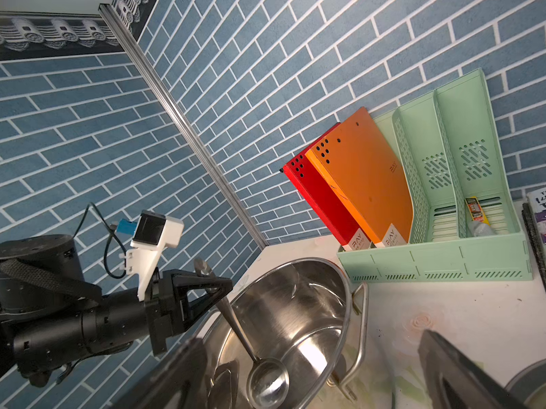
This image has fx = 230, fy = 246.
how far ahead along the gripper direction is the red folder at pixel column 303, row 175
Report lengths in metres. Answer in JSON.
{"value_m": 0.385}
Is the separation between the orange folder at pixel column 354, row 158 and the tool tip below 0.2 meters? Answer in JSON.
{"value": false}
How far to the left or right of where the gripper is pointing is the red folder at pixel column 303, row 175 in metres? Answer in JSON. Count right as positive.
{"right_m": -0.008}
